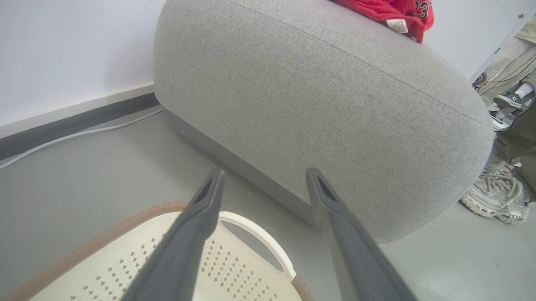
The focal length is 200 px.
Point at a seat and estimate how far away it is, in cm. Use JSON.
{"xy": [335, 104], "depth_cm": 25.2}
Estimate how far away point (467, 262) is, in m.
0.51
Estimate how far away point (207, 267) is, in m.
0.29
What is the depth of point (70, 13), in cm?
31.7
